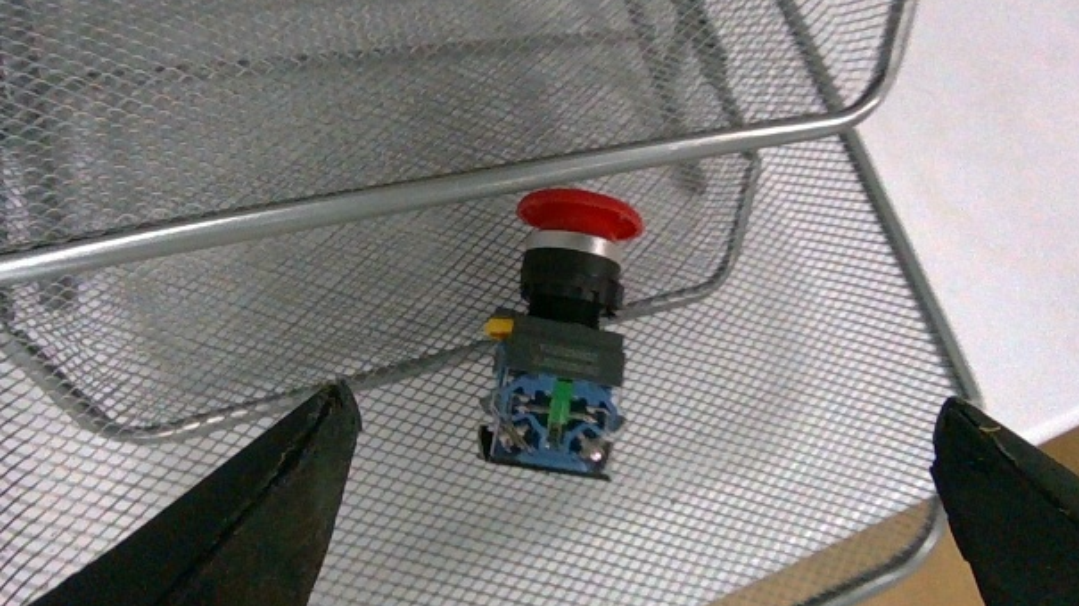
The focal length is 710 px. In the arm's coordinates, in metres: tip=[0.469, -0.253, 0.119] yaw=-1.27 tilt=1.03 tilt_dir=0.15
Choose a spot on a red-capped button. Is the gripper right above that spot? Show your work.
Red-capped button: pixel (560, 209)
Where the gripper would land: (516, 483)
Offset right in the image ≈ 0.006 m
Offset up in the image ≈ 0.069 m
Image right, in the arm's axes = (cos(yaw), sin(yaw)) = (cos(-1.27), sin(-1.27)) = (0.296, -0.955)
Image up, in the arm's axes = (-sin(yaw), cos(yaw)) = (0.955, 0.296)
Move = offset right · image right + offset up · image up = 0.006 · (0.296, -0.955) + 0.069 · (0.955, 0.296) = (0.068, 0.015) m
Goal = tip + move = (0.469, -0.253) + (0.068, 0.015) = (0.537, -0.238) m
Distance to move = √(0.068² + 0.015²) = 0.070 m
Lined up (within 0.02 m)? 0.070 ≥ 0.02, so no
